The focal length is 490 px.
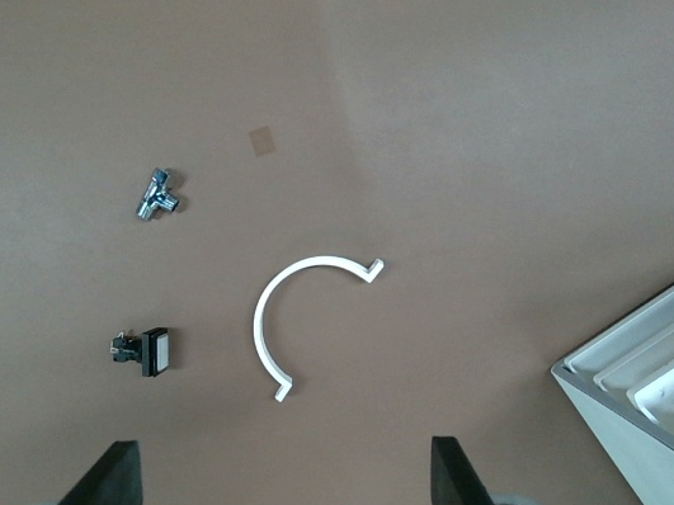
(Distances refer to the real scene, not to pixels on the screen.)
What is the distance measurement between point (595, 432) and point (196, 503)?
1.580 ft

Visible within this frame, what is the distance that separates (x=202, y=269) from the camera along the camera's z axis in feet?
1.84

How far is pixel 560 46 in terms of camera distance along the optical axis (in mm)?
565

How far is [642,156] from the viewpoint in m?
0.58

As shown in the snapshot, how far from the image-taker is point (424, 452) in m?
0.59

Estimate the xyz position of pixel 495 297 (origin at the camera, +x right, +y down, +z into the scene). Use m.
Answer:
(0.185, 0.053, 0.580)

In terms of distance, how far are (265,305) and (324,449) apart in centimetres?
18.8

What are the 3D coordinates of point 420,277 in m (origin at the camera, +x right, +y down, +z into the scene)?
(0.096, 0.029, 0.574)

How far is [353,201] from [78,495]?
0.47 metres

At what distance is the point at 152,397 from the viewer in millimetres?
568

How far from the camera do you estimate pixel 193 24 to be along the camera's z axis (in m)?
0.54

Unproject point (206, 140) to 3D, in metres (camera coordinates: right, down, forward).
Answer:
(-0.148, -0.127, 0.552)

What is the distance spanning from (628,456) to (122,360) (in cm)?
55.1

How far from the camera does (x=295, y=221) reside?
0.56m

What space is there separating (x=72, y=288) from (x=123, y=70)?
0.837 feet

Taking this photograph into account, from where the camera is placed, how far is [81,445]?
0.57m

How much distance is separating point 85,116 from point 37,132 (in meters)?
0.06

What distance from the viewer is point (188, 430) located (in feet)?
1.88
